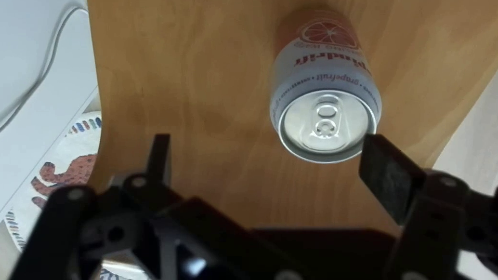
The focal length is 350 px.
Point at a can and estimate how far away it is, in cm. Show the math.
Pixel: (321, 62)
Edges: (271, 80), (378, 92)
Size in pixels = sqrt((378 - 271)**2 + (92 - 80)**2) = 108 px
Real size ~ 6.5 cm
Distance = focal length * real size / size in pixels = 350 * 6.5 / 108 = 21.1 cm
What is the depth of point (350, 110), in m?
0.207
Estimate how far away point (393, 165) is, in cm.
13.2
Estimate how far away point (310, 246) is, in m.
0.089
